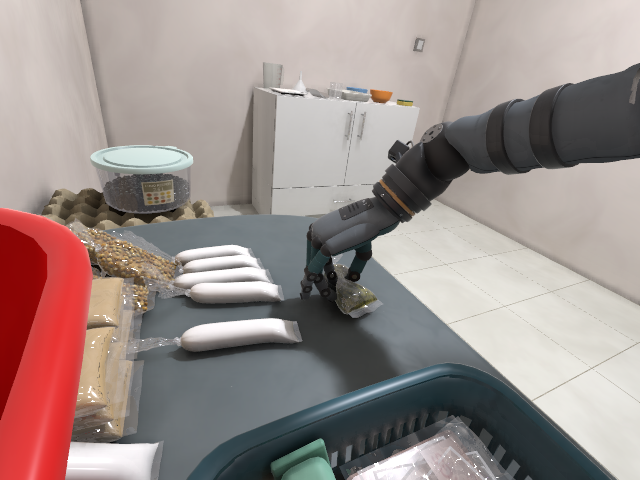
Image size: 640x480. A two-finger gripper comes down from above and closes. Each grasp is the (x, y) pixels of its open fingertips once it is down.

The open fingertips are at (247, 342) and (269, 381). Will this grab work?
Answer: No

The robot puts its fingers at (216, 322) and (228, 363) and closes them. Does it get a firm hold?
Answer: Yes

